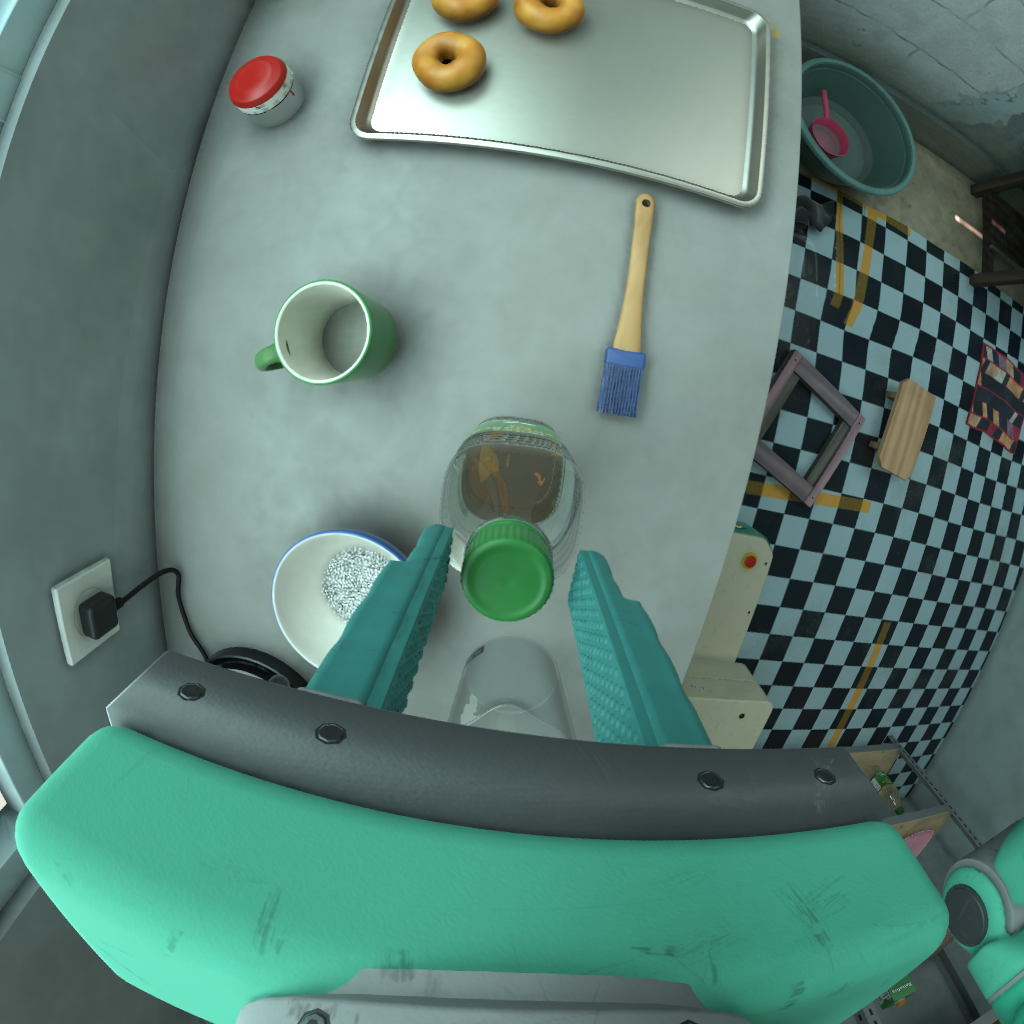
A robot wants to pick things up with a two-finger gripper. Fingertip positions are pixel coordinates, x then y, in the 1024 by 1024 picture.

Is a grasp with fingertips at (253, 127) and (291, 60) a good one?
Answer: Yes

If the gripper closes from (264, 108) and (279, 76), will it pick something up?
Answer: No

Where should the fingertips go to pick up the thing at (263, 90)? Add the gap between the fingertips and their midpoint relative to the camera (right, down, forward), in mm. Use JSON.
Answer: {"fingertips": [[236, 120], [300, 64]], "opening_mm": 82, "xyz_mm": [-235, -404, 327]}

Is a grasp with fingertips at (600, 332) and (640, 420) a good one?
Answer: Yes

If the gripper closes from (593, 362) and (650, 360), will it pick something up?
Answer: Yes

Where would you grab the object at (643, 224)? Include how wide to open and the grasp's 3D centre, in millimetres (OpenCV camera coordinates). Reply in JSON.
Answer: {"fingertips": [[600, 297], [664, 305]], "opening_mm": 59, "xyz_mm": [107, -187, 413]}

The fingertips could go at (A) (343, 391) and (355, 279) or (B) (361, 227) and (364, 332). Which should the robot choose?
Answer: A

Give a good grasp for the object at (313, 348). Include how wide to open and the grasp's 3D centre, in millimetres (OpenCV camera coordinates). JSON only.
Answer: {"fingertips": [[349, 387], [372, 291]], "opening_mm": 90, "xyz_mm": [-137, -156, 425]}

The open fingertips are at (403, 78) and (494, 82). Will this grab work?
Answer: Yes

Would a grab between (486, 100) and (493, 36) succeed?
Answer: No

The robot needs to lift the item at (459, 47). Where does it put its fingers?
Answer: [[405, 79], [497, 60]]

